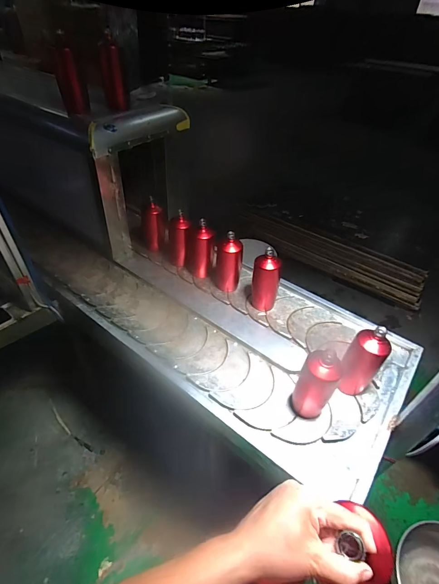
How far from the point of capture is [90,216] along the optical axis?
4.203 feet

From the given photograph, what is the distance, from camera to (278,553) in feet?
0.947

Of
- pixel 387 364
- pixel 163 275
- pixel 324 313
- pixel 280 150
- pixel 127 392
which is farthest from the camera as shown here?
pixel 280 150

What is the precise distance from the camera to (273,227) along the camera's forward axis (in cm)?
219.3

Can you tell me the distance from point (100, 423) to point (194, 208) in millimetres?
1531

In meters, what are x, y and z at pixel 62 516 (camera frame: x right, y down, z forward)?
(-0.554, 0.792, 1.147)

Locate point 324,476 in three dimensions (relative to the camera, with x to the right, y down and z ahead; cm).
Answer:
(22.1, 38.6, 68.1)

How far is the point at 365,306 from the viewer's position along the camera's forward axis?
6.552 feet

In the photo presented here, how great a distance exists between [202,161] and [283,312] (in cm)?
163.0

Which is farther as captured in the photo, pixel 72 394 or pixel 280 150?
pixel 280 150

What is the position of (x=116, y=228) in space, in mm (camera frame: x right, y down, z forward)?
(-346, -214, 1091)

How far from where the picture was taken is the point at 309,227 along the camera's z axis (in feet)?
6.878

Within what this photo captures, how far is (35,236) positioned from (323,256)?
161.1 centimetres

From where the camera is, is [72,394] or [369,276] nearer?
[72,394]

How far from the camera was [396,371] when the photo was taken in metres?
0.875

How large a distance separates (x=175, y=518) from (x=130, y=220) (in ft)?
3.715

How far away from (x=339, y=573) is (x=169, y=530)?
1.161 meters

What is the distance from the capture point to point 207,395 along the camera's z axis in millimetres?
799

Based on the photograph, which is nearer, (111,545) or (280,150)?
(111,545)

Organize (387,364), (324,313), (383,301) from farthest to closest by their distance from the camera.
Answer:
(383,301)
(324,313)
(387,364)

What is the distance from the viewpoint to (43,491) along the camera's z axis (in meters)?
1.208

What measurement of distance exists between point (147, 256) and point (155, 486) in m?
0.904

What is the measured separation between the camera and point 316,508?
0.304 m
